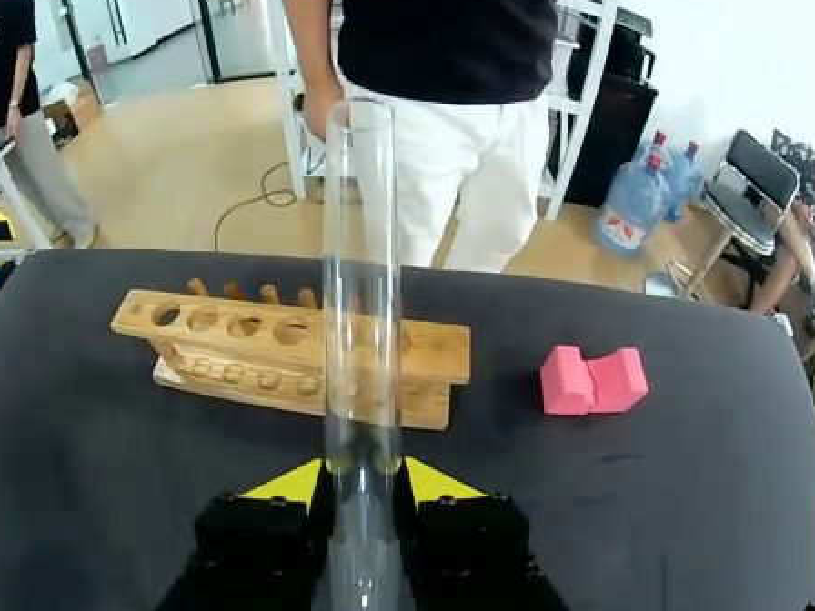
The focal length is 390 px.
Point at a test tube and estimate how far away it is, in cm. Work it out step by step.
Location: (359, 280)
Endpoints: (327, 400), (398, 399)
Apparent size = sqrt((398 - 327)^2 + (400 - 399)^2) = 71 px
Physical size: about 1.9 cm
Distance from the camera = focal length * physical size / apparent size = 390 * 1.9 / 71 = 10.4 cm
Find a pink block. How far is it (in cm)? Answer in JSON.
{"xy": [619, 373], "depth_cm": 26.1}
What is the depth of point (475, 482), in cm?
25.0
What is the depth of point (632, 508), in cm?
22.8
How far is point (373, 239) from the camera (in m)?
0.107
